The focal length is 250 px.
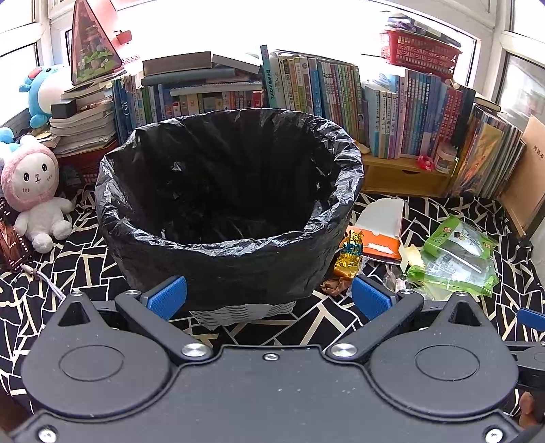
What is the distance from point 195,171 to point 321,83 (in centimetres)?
34.5

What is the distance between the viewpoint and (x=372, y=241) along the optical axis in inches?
17.00

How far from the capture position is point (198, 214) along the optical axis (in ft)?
1.300

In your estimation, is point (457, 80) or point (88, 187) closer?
point (457, 80)

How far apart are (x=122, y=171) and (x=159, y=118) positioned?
1.049 ft

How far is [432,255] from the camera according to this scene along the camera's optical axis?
436mm

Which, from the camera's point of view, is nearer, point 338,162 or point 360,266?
point 338,162

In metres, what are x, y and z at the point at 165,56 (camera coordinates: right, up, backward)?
(-0.222, 0.339, -0.432)

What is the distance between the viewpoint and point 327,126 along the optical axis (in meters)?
0.271

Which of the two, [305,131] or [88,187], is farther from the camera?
[88,187]

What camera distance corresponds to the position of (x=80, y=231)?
18.03 inches

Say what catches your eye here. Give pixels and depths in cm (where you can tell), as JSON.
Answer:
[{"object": "blue plush toy", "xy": [43, 90]}, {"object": "red plastic basket", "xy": [422, 53], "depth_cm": 41.6}, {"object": "pink-and-white plush bunny", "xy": [36, 191]}]

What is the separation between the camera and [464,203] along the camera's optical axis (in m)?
0.539

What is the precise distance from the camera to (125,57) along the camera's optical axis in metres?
0.441

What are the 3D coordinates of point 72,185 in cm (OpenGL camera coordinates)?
(-56.5, 8.3, -56.0)

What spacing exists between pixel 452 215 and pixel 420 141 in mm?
201

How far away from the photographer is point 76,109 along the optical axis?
441 millimetres

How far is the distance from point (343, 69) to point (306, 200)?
0.357 metres
